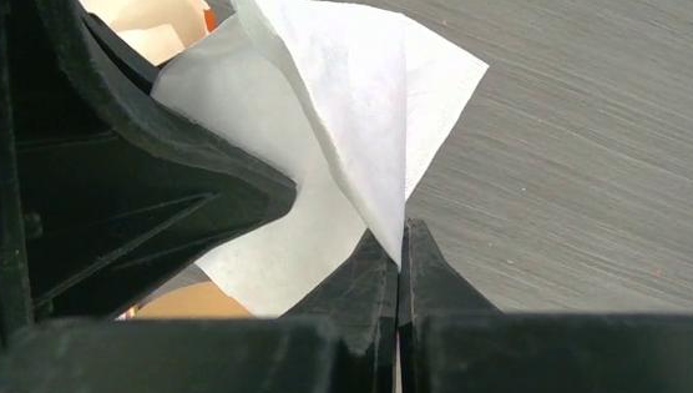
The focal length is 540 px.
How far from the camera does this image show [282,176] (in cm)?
15.8

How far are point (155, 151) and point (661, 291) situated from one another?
1.528ft

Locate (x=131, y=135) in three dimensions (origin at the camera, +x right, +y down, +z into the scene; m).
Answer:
(-0.038, -0.011, 0.102)

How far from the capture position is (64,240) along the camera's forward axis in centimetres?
12.2

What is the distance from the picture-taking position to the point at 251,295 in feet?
0.597

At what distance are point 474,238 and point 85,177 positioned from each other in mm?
373

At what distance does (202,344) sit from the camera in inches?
1.40

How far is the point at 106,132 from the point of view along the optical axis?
10.6 cm

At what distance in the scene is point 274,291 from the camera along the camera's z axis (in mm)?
179

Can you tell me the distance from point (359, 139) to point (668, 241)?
1.421 feet

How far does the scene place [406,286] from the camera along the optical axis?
0.316 ft

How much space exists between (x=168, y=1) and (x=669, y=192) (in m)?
0.437

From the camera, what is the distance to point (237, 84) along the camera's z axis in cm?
14.5

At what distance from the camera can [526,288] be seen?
0.443m

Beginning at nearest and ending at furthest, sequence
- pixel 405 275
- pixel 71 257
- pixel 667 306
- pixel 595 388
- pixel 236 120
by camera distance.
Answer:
pixel 595 388, pixel 405 275, pixel 71 257, pixel 236 120, pixel 667 306

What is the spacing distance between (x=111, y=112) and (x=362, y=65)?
0.211 ft

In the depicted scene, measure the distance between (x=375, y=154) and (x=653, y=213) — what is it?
42.3 cm

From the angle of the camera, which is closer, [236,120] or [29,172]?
[29,172]

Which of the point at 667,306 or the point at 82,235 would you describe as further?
the point at 667,306

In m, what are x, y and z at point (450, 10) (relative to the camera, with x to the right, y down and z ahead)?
(0.097, -0.172, 0.483)

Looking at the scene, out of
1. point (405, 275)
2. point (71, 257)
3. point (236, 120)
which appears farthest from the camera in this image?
point (236, 120)

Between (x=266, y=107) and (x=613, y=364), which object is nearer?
(x=613, y=364)

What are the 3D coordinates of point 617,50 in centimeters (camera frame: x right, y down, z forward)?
(25.9, -13.9, 48.1)
